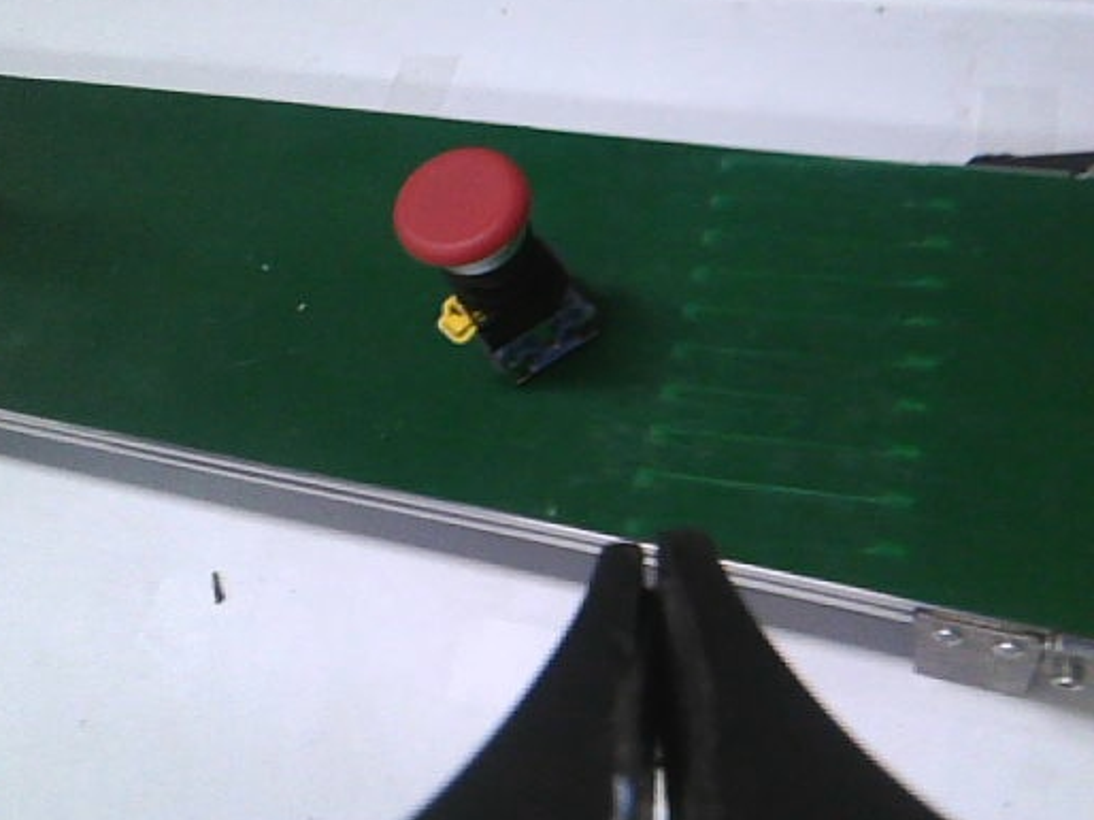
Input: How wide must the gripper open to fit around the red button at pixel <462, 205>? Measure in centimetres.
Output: roughly 3.7 cm
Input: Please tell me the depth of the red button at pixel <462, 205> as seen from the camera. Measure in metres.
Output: roughly 0.282 m
